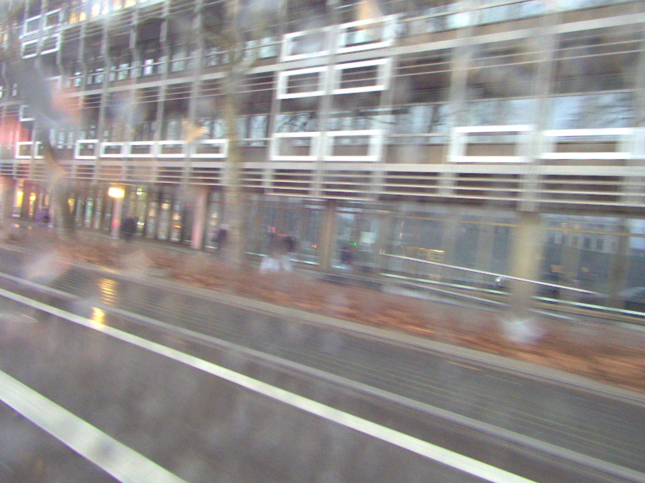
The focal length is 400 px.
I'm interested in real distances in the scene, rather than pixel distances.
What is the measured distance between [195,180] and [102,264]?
8778mm

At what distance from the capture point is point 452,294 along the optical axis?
13287 millimetres

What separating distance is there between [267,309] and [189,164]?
13202mm

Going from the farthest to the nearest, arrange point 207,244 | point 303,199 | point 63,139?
1. point 63,139
2. point 207,244
3. point 303,199

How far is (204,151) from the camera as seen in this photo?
798 inches

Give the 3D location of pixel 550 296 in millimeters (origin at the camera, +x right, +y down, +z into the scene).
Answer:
(7202, 1667, 12235)

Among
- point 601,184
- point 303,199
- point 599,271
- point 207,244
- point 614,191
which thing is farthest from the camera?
point 599,271

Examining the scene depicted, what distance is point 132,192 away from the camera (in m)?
24.9

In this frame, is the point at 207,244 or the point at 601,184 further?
the point at 207,244

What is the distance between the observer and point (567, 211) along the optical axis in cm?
1217

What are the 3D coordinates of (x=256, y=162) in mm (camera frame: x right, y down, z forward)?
(-2779, -3209, 17097)

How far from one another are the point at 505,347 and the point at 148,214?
85.4 feet

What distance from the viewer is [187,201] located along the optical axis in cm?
2572

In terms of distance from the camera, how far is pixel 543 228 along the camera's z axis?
1245cm

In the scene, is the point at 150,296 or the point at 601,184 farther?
the point at 601,184

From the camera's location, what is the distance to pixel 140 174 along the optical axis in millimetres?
21425

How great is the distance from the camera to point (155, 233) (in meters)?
26.8

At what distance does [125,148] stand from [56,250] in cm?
929

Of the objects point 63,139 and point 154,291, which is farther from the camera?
point 63,139

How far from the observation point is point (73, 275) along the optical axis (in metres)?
10.4

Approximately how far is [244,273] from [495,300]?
26.9 ft

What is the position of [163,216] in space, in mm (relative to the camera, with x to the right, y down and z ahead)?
(-10657, -1594, 27113)

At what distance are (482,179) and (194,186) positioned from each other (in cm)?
1422
